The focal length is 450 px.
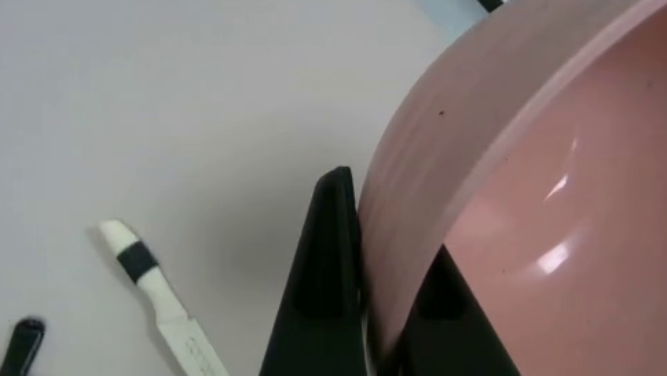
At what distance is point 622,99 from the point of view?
5.41 inches

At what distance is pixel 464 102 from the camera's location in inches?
3.07

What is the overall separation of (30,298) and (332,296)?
30.9 centimetres

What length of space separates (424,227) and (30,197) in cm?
35.4

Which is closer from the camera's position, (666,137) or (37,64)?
(666,137)

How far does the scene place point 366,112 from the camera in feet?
1.663

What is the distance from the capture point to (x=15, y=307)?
29.4cm

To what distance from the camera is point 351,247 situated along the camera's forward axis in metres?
0.090

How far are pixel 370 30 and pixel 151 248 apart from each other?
1.259 feet

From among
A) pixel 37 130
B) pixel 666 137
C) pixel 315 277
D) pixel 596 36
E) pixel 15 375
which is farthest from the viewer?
pixel 37 130

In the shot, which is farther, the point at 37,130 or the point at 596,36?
the point at 37,130

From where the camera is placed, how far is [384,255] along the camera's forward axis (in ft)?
0.264

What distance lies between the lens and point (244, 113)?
442 mm

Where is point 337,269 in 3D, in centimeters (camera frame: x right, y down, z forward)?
(0.1, 1.6, 8.5)

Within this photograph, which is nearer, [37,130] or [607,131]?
[607,131]

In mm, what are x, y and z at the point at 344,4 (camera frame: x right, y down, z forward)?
(13, -231, 579)

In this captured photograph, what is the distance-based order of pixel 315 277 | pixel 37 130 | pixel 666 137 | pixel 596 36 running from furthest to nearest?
pixel 37 130, pixel 666 137, pixel 315 277, pixel 596 36

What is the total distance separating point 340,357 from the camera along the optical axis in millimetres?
68

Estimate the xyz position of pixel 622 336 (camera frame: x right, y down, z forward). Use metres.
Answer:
(0.099, 0.051, 0.150)

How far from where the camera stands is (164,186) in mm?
375

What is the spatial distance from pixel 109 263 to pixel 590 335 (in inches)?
12.32

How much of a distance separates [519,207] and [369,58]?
16.98 inches

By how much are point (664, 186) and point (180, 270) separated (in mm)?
312
